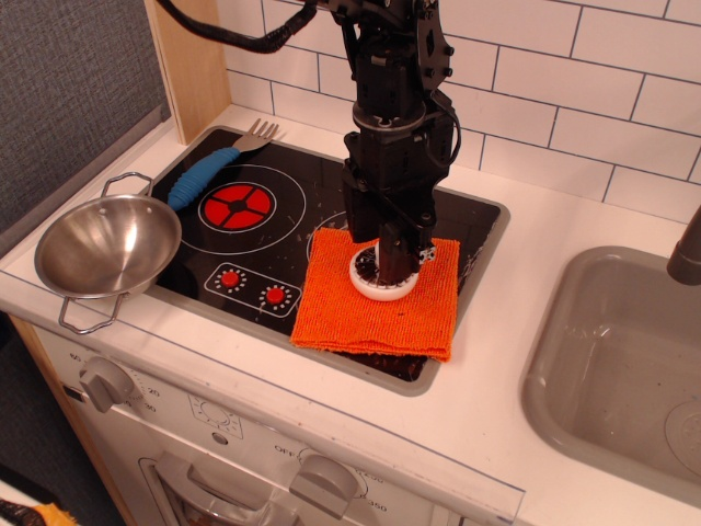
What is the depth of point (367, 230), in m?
0.45
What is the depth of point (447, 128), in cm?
37.1
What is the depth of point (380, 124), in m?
0.35
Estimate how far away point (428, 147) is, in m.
0.37
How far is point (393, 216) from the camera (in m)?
0.39
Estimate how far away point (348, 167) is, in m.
0.43
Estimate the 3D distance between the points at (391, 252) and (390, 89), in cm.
9.4
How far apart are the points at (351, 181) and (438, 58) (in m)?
0.10
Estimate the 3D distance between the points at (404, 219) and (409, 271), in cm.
4.8
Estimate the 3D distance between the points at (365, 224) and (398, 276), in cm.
4.7
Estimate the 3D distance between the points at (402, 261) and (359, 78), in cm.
11.6
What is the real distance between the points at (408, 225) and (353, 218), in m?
0.07
